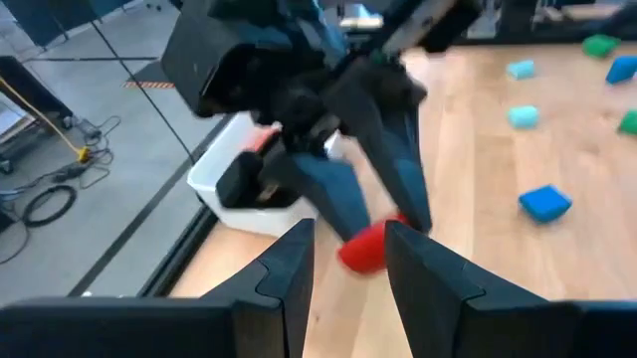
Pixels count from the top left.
Distance from the end of the fingers to the white bin at pixel (271,222), please.
A: 540 millimetres
B: 1131 millimetres
C: 2371 millimetres
D: 258 millimetres
Answer: D: 258 millimetres
Find the left/right offset of the blue block at pixel (544,203) relative to the tips of the gripper.
A: left: 219 millimetres
B: right: 219 millimetres
Answer: B: right: 219 millimetres
Along the gripper's pointing direction, would the blue block at pixel (544,203) lie beyond a 280 millimetres advance?
A: No
B: Yes
Answer: A: No
